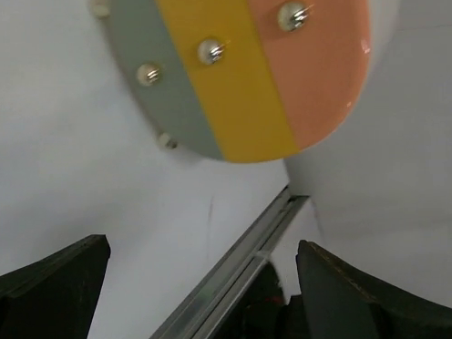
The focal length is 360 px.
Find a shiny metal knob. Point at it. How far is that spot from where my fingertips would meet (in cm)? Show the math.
Where the fingertips would meet: at (199, 246), depth ≈ 14.9 cm
Shiny metal knob: at (293, 12), depth ≈ 25.3 cm
Forward = object depth - fingertip depth = 25.3 - 14.9 = 10.4 cm
Right of the fingertips ≈ 6.3 cm
Down from the fingertips ≈ -15.5 cm
Distance = √(forward² + right² + down²) = √(10.4² + 6.3² + (-15.5)²) = 19.7 cm
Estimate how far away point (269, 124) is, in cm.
31.8
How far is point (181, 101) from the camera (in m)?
0.349
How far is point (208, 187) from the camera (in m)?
0.502
